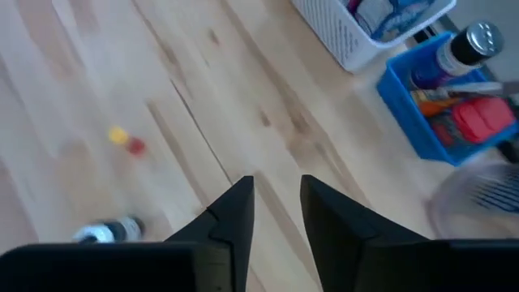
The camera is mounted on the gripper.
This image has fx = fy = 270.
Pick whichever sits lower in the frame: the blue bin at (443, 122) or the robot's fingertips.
In the frame, the robot's fingertips appear lower than the blue bin at (443, 122).

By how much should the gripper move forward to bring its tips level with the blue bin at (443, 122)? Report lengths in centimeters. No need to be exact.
Roughly 21 centimeters.

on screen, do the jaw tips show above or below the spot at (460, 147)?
The jaw tips appear below the spot at (460, 147) in the picture.

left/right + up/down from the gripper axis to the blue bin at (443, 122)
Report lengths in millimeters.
It's 212 millimeters to the right and 30 millimeters down in the gripper's frame.

